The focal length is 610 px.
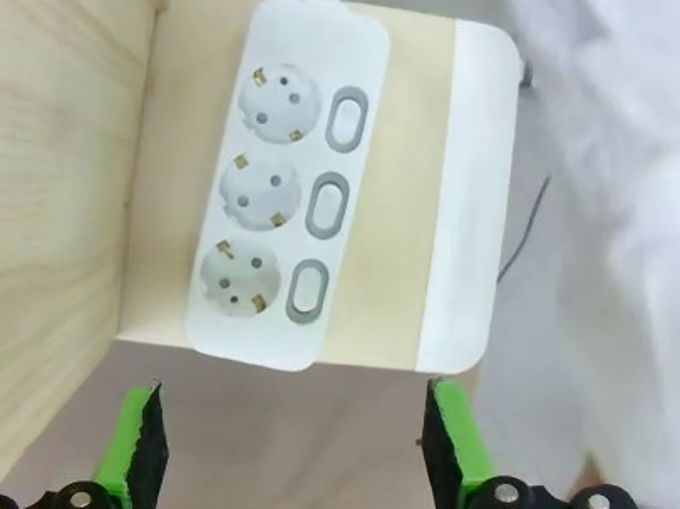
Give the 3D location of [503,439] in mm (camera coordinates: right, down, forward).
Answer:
(408, 453, 1419)

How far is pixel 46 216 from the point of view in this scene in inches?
7.11

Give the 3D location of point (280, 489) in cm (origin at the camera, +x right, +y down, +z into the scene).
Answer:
(-3.8, 16.1, 39.4)

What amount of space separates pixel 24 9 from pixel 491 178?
0.27 m

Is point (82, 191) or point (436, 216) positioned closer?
point (82, 191)

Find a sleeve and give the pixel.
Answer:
(647, 164)

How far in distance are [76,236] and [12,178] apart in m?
0.07

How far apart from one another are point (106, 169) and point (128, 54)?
0.184 ft

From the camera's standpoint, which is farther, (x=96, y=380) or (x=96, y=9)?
(x=96, y=380)

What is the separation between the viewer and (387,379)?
15.55 inches

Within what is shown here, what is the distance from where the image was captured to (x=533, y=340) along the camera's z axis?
139.9cm

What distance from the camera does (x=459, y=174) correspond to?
1.106 ft

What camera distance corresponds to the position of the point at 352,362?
13.27 inches

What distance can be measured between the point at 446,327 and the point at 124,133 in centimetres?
20.3

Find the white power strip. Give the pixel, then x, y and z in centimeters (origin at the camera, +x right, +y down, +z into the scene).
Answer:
[287, 223], at (-2.5, -1.5, 28.7)

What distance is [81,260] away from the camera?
0.23m

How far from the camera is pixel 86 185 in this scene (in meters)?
0.22

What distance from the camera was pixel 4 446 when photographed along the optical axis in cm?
15.6

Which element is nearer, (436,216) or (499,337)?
(436,216)
